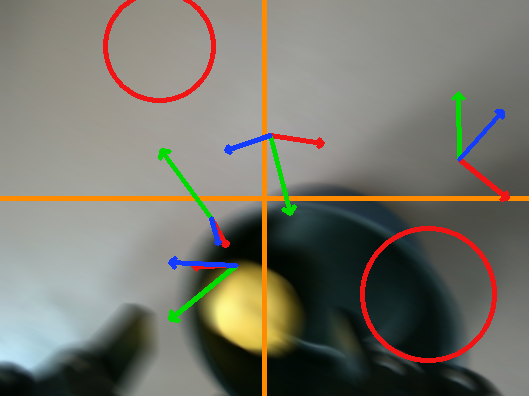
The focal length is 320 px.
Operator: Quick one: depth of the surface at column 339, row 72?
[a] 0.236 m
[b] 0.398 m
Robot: a
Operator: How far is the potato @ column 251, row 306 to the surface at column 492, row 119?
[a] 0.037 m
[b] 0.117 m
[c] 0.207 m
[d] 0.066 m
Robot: c
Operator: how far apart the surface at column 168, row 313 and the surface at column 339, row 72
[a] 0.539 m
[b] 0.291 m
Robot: b
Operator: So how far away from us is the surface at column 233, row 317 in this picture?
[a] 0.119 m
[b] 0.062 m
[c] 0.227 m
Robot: c
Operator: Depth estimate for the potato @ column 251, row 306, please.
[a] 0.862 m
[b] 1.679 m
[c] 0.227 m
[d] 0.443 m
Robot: c
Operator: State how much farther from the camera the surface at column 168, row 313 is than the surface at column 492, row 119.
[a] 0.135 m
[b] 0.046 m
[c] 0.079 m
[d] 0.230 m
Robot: a
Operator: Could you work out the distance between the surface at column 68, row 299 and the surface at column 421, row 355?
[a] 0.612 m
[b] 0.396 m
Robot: b
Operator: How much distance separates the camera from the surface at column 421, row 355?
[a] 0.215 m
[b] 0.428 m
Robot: a
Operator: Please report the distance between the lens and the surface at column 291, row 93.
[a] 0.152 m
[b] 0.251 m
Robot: b
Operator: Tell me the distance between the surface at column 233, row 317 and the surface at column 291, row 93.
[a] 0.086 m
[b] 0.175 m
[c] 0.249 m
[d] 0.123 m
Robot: b
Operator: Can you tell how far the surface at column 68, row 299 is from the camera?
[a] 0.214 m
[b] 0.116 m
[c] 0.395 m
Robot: c
